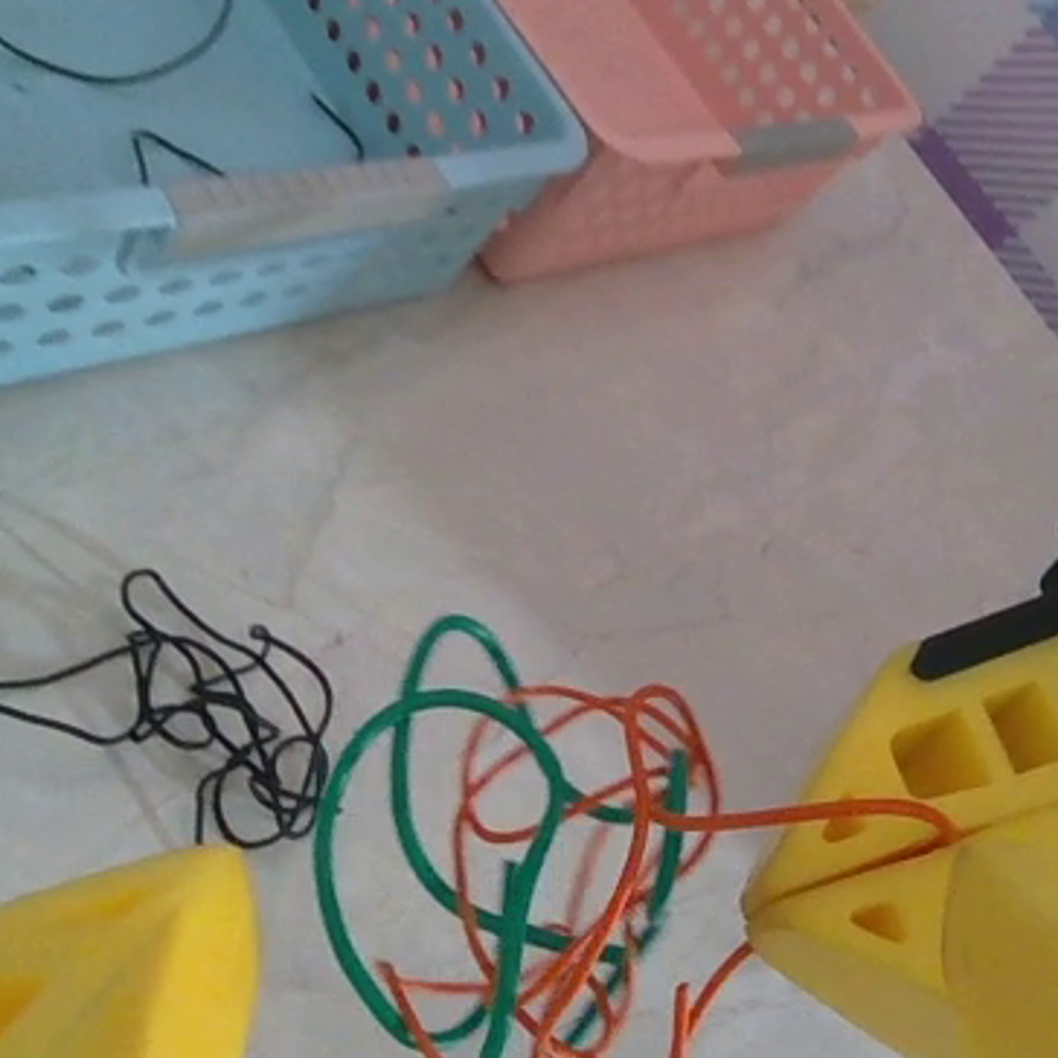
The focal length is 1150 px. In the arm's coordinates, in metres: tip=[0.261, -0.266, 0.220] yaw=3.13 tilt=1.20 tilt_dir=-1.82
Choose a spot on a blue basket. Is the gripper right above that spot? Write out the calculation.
Blue basket: at (88, 265)
Spot straight below the gripper: below the image
Gap right in the image ≈ -0.059 m
Gap up in the image ≈ 0.176 m
Image right, in the arm's axes = (cos(yaw), sin(yaw)) = (cos(3.13), sin(3.13)) = (-1.000, 0.012)
Image up, in the arm's axes = (-sin(yaw), cos(yaw)) = (-0.012, -1.000)
Move = gap right · image right + gap up · image up = -0.059 · (-1.000, 0.012) + 0.176 · (-0.012, -1.000) = (0.057, -0.177) m
Target = tip + move = (0.261, -0.266) + (0.057, -0.177) = (0.318, -0.443) m
Distance to move = √(0.057² + (-0.177)²) = 0.186 m
Lined up (within 0.02 m)? 0.186 ≥ 0.02, so no
